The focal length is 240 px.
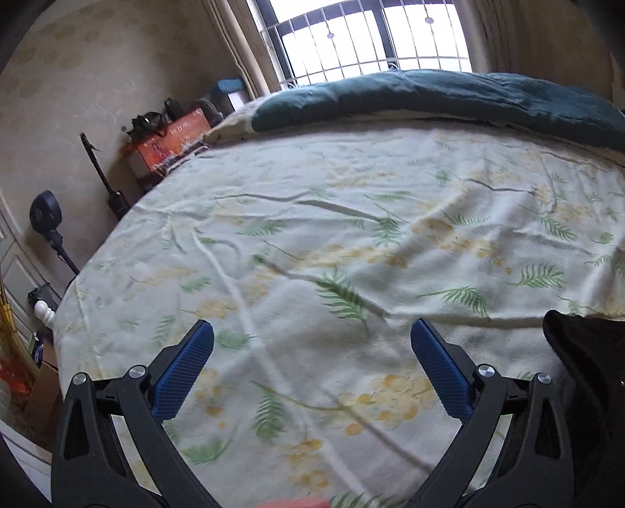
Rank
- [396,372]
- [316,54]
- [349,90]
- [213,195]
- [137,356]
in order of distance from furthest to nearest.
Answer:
[316,54] > [349,90] > [213,195] > [137,356] > [396,372]

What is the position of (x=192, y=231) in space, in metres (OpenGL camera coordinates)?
(-0.185, 0.033, -0.338)

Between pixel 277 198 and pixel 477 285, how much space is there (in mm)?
269

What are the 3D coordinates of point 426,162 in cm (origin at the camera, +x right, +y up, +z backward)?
(16.3, 12.8, -29.7)

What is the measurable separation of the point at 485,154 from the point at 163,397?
43.9cm

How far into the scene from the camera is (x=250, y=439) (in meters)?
0.111

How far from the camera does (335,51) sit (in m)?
1.083

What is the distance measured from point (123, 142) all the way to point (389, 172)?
1628 mm

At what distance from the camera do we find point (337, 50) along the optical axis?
1.077 m

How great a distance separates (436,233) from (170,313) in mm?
273

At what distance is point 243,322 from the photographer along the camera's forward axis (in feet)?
0.594

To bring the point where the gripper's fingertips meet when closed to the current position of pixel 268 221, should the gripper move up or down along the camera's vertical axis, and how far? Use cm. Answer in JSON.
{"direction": "up", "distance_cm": 7.3}

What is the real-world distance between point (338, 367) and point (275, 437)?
0.060 meters

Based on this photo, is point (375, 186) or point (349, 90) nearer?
point (375, 186)

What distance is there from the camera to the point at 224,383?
0.144 meters

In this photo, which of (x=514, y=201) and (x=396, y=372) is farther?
(x=514, y=201)

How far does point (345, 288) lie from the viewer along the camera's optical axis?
17.7cm

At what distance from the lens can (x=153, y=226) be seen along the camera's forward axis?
41.2 centimetres

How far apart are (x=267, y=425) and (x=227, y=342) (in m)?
0.075

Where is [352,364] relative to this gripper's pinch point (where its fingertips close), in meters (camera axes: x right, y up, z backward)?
(0.025, -0.035, -0.006)

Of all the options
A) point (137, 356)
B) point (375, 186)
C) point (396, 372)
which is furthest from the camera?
point (375, 186)

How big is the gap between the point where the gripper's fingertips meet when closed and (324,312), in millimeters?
39

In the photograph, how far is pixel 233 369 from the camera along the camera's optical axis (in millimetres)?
151

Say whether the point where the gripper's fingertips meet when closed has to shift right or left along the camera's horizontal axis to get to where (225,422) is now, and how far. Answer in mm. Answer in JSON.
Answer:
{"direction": "left", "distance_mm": 57}

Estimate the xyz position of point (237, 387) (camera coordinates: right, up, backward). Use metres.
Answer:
(-0.051, -0.093, -0.140)

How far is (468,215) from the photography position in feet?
0.654
